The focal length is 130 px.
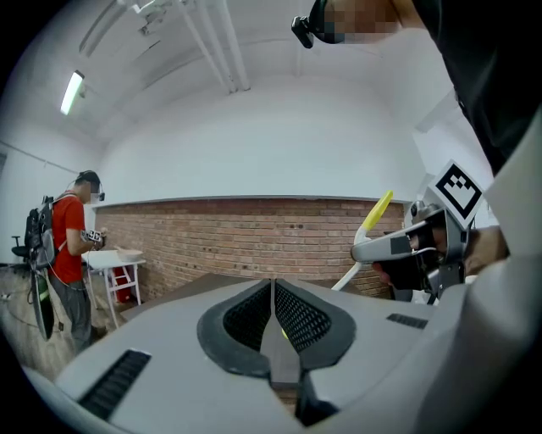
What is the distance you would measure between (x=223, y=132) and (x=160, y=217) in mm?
1132

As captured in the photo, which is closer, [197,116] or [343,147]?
[343,147]

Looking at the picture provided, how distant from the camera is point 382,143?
0.883 metres

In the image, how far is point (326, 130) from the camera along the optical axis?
93.3 cm

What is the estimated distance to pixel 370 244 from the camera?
0.442ft

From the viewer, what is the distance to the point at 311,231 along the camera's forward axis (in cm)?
100.8

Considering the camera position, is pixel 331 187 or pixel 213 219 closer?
pixel 331 187

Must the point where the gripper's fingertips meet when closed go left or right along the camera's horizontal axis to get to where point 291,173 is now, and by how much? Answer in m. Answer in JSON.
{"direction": "right", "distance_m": 0.140}

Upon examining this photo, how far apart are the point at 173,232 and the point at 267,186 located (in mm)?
1078

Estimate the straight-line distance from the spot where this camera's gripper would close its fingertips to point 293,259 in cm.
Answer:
94.3

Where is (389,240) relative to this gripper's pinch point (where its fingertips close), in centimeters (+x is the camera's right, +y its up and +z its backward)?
(12.8, 2.6, -0.6)

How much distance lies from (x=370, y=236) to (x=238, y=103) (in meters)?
1.786

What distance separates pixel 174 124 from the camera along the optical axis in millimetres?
1128

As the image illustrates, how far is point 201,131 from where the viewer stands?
1048 mm

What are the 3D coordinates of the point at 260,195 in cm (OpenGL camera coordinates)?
(-9.0, 16.0, -95.2)

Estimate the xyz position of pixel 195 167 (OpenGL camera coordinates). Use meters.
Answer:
(-0.704, 0.449, -1.020)

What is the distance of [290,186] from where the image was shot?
933 millimetres

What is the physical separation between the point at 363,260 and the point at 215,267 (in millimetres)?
1163

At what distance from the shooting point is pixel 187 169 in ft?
3.371

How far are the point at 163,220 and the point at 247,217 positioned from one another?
998mm

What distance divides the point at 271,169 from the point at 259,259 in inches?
28.64

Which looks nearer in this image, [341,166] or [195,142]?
[341,166]

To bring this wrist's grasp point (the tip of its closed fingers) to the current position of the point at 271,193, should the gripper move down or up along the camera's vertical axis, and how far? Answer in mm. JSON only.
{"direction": "up", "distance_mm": 224}

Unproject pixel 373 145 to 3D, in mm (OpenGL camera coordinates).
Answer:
(914, 647, -892)

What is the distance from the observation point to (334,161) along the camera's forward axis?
0.916 meters
